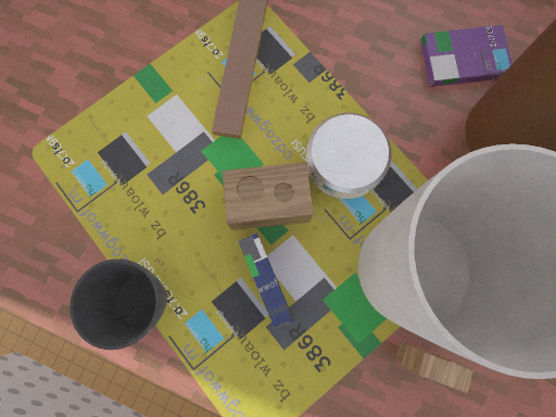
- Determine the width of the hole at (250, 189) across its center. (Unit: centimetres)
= 2.6
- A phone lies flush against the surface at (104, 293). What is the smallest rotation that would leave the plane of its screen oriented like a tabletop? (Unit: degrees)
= 79
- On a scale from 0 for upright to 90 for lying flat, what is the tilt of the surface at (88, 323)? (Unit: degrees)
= 8
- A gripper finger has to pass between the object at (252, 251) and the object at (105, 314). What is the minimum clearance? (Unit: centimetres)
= 8.0
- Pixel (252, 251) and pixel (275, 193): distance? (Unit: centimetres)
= 5.9
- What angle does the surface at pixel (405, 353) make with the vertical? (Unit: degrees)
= 0
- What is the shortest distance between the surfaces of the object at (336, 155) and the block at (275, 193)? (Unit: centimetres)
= 0.4
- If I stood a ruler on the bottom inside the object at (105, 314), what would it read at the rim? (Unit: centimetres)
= 6.5
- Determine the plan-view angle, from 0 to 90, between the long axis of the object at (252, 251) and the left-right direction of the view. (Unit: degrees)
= 66
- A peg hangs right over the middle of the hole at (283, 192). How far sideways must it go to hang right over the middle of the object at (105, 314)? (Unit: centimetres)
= 17.6
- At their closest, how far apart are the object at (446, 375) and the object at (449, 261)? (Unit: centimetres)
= 1.1
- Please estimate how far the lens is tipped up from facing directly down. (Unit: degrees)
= 11
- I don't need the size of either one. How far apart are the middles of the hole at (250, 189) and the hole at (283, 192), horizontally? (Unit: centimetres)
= 3.2
